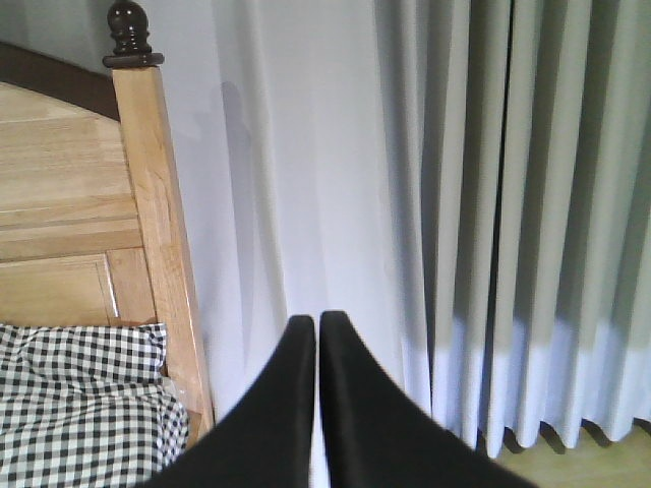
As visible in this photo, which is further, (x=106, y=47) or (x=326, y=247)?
(x=326, y=247)

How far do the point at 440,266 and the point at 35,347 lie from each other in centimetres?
79.6

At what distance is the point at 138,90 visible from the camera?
0.738 meters

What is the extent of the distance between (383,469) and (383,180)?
36.45 inches

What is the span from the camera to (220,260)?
1013 mm

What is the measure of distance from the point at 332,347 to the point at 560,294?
131.2cm

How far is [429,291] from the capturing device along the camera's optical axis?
1.169 metres

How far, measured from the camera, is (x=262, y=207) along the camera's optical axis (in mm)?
948

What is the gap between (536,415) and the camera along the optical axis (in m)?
1.309

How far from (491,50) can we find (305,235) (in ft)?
1.700

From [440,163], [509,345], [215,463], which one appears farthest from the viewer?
[509,345]

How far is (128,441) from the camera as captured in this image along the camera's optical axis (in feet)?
2.371

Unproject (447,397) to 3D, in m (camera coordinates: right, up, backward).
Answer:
(0.324, -0.434, -1.265)

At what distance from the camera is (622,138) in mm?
1075

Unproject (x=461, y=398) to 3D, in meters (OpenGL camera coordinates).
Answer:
(0.365, -0.442, -1.284)

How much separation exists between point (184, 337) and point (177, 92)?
1.470 ft

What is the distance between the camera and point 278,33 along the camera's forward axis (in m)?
0.884

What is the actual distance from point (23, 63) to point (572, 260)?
1.190m

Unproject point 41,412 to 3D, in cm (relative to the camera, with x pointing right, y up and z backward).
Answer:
(-39.4, -27.2, -73.1)

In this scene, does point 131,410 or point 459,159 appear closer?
point 131,410

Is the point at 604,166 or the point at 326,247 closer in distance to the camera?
the point at 326,247

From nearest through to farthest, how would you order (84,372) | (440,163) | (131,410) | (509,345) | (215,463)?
(215,463), (131,410), (84,372), (440,163), (509,345)

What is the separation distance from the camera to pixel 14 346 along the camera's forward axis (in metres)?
0.810
